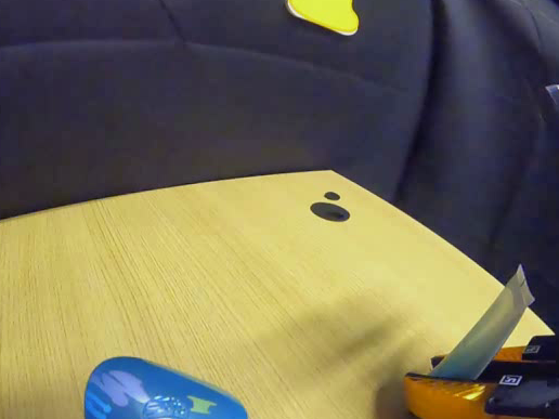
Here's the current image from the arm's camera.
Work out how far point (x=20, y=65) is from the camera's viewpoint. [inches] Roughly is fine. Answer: Roughly 10 inches from the viewpoint.
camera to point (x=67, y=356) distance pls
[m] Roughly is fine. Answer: Its depth is about 0.20 metres.
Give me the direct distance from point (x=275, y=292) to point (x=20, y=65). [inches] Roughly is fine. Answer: Straight line: 15 inches.
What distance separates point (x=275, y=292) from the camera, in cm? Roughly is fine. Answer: The camera is 32 centimetres from point (x=275, y=292).
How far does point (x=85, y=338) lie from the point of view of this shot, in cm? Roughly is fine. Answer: It's 22 centimetres away.
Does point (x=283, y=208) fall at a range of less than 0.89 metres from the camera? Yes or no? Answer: Yes.
